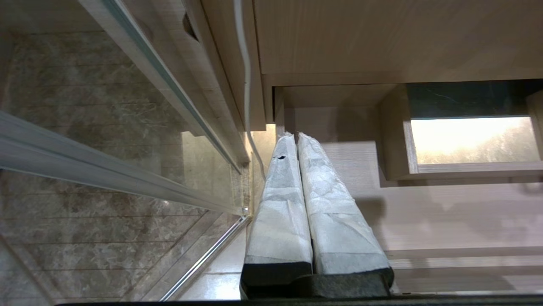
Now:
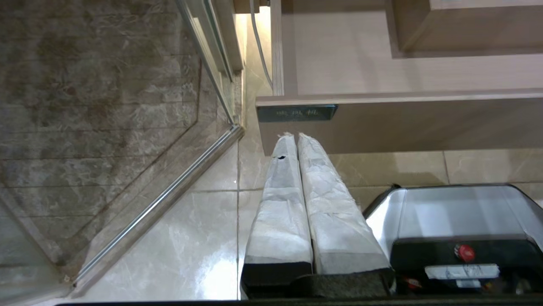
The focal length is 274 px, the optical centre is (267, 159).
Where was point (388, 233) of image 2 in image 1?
out of view
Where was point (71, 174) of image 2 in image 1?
[100, 258]
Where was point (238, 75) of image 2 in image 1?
[246, 167]
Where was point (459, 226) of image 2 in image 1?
out of view
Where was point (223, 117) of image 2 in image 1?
[233, 208]
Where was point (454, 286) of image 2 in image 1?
out of view
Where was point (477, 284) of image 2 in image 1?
out of view
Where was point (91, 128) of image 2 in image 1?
[116, 214]
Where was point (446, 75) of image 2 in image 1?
[425, 203]
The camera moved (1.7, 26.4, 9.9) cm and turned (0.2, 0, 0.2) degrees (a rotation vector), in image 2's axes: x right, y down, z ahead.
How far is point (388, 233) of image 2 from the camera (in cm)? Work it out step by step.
In image 1: out of view, so can't triangulate
Estimated depth ~ 46.9 cm
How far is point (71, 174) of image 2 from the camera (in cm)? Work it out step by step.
In image 1: (100, 258)
Lens distortion: small
With the camera's turn undone = (100, 258) rotated by (-0.2, 0, -0.2) degrees = (100, 260)
Parallax in y = 260 - 174 = 86 px
Pixels from centre = 260 - 159 = 101 px
Depth = (focal length * move down - pixels from centre * move ahead) / parallax = (274 * 26.4 - 101 * 9.9) / 86 = (7233.6 - 999.9) / 86 = 6233.7 / 86 = 72.5 cm
